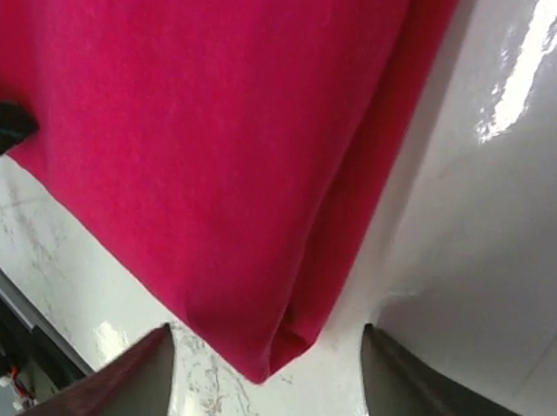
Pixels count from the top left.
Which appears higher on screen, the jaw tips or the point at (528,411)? the jaw tips
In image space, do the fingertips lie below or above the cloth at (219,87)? below
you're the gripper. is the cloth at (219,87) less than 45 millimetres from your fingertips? no
